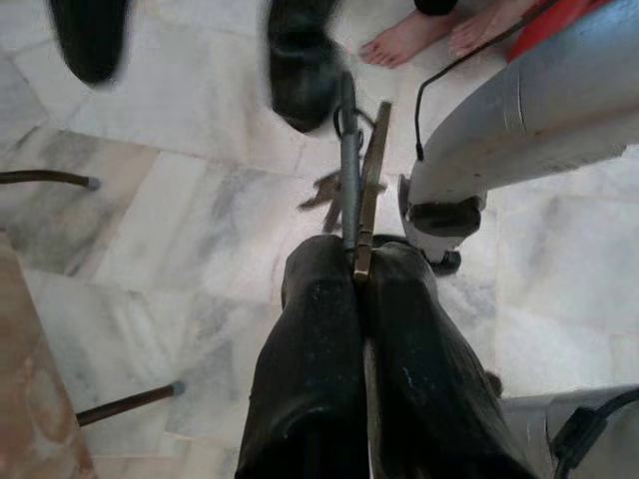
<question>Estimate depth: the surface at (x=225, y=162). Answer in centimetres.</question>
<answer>about 85.8 centimetres</answer>
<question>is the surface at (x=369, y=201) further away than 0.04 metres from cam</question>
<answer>yes</answer>
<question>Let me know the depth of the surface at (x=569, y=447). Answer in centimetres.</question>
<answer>about 24.6 centimetres</answer>
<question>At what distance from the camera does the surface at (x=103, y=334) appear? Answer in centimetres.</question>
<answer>about 79.1 centimetres</answer>
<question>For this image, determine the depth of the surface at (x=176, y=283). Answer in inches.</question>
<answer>about 31.7 inches</answer>
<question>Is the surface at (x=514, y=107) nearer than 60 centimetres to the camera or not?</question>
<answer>yes</answer>
